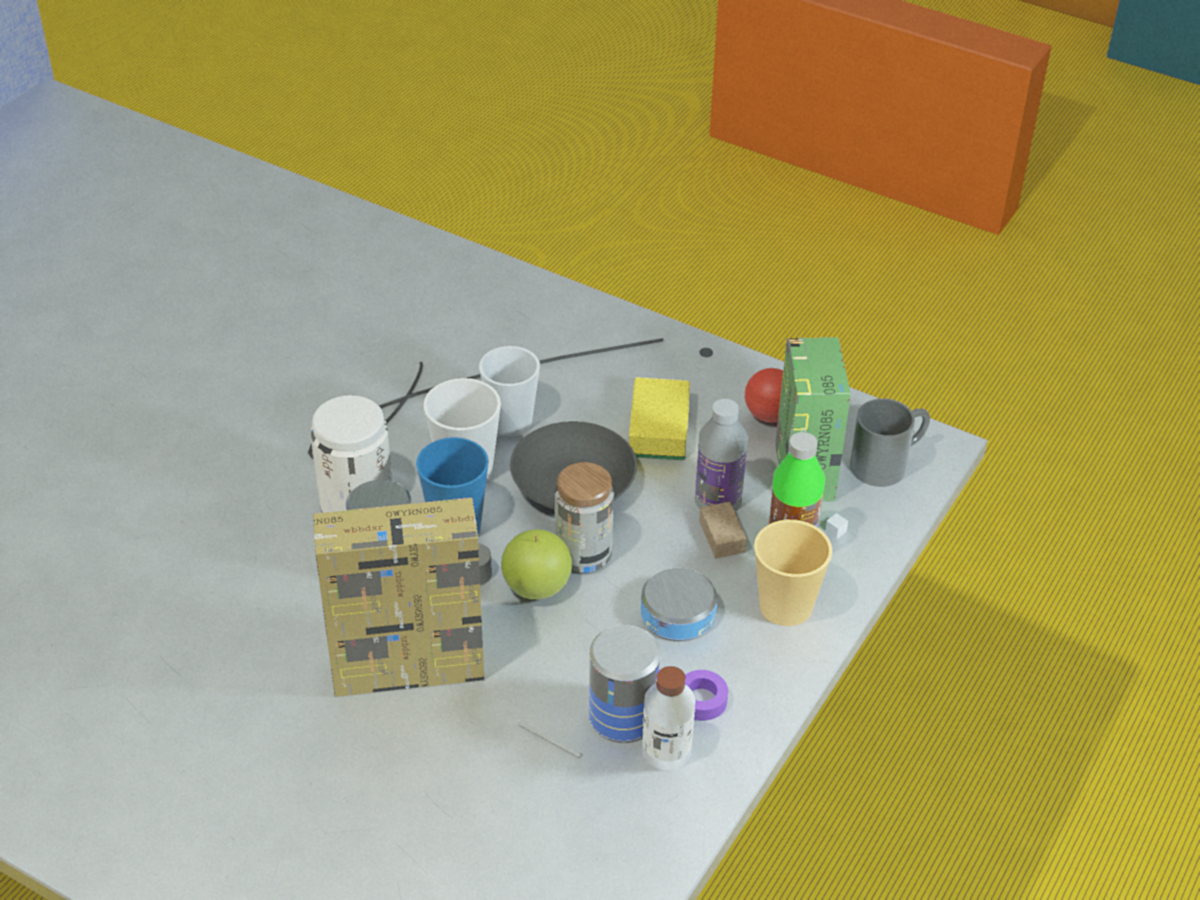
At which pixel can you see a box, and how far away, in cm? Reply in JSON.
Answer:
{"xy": [401, 596], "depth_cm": 191.8}

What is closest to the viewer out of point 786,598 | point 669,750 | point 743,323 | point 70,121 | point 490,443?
point 669,750

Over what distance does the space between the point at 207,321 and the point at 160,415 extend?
187 millimetres

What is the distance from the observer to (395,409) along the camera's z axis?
234.0 cm

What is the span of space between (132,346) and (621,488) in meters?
0.694

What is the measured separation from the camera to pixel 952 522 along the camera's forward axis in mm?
3406

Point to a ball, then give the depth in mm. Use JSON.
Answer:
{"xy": [764, 394], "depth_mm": 2293}

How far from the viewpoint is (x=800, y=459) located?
2.052 m

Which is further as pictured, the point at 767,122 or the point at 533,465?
the point at 767,122

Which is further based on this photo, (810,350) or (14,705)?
(810,350)

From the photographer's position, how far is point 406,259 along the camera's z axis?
2569 mm

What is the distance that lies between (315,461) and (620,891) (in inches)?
24.78

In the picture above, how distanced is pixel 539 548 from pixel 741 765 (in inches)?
13.13

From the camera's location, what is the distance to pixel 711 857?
1871mm

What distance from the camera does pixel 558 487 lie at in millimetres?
2080

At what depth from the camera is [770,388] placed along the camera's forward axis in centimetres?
229.2

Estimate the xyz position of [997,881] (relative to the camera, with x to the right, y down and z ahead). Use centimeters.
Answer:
(61.1, 66.3, 285.1)

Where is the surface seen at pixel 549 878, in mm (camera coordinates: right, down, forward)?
(-50, 427, 1850)

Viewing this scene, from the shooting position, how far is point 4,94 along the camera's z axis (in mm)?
2821
